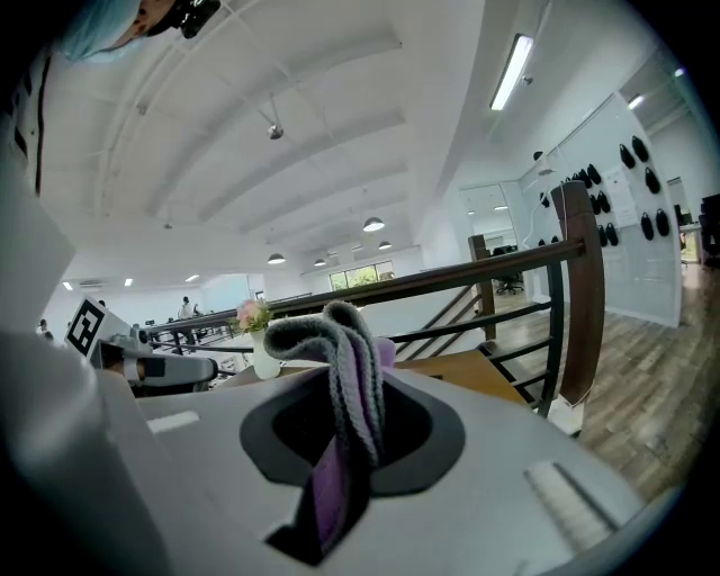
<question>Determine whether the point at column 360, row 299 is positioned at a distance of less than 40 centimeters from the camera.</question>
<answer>no</answer>
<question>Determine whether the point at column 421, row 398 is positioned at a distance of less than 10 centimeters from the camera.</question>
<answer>yes</answer>
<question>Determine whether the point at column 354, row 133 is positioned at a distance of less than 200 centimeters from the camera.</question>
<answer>no</answer>
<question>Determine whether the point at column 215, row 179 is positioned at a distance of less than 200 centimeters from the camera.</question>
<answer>no</answer>
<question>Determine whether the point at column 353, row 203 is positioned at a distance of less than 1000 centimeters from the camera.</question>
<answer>yes</answer>
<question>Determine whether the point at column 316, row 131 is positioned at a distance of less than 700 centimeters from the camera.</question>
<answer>yes</answer>
